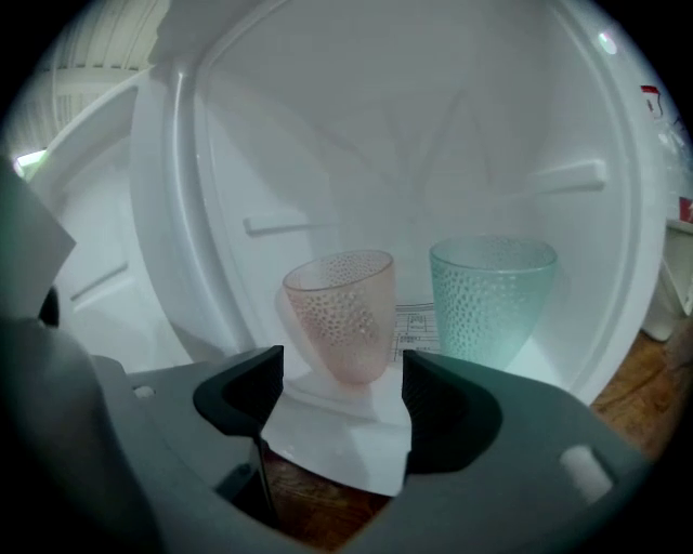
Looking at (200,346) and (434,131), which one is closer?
(200,346)

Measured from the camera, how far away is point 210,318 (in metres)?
0.10

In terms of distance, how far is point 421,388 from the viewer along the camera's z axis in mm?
60

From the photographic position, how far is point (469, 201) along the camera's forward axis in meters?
0.15

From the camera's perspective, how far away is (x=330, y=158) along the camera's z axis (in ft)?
0.64

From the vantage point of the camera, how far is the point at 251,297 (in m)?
0.11

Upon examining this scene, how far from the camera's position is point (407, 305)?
0.709ft

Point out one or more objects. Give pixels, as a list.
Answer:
- teal cup [493, 298]
- pink cup [341, 315]

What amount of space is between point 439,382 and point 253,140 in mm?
203

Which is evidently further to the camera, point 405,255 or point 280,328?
point 405,255

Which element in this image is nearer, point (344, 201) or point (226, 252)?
point (226, 252)

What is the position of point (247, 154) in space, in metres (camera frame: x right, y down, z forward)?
(-0.079, -0.097, 0.103)

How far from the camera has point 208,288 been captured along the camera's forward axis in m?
0.09

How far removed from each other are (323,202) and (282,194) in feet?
0.22

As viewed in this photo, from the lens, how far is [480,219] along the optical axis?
6.05 inches

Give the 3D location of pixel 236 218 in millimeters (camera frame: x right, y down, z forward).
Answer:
(-77, -39, 100)

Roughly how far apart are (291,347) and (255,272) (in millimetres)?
78

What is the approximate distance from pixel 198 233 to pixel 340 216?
17.1 cm
